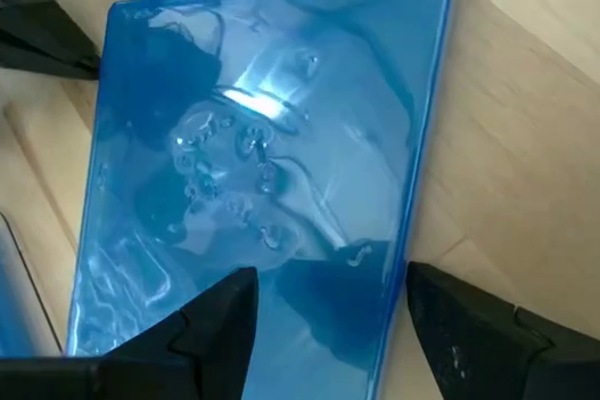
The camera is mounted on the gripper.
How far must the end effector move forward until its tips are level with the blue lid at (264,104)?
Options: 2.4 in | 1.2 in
1.2 in
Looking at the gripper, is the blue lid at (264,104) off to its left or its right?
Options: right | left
left
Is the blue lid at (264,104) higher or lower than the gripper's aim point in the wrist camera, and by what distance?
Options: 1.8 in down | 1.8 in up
1.8 in up
